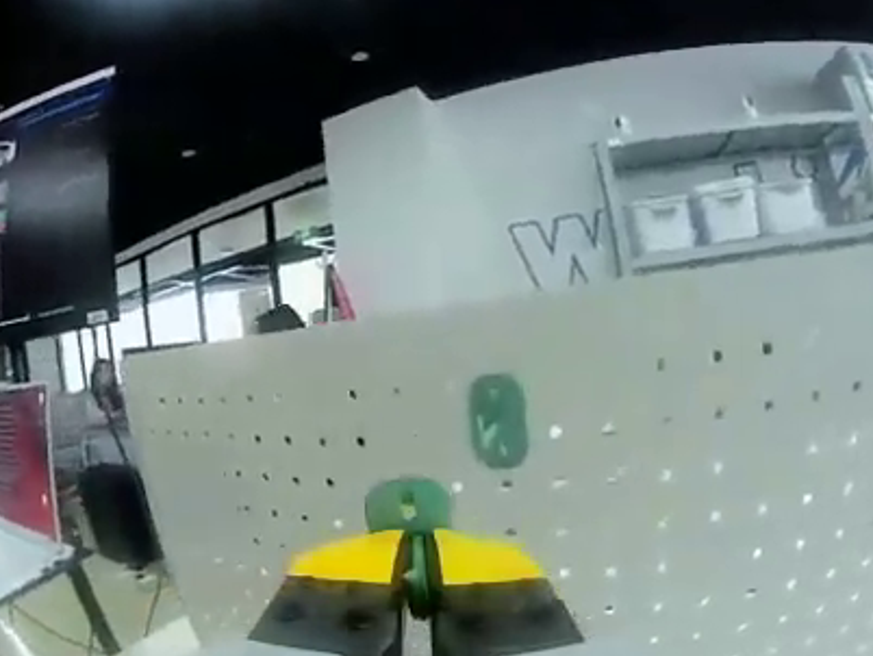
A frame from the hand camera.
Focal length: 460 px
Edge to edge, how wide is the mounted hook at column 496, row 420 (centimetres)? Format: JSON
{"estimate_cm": 2.8}
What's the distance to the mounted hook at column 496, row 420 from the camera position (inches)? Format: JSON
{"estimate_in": 8.2}
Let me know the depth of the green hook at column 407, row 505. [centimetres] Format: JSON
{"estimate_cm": 12.2}
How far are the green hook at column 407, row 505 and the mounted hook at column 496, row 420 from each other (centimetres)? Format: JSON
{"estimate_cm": 9.6}
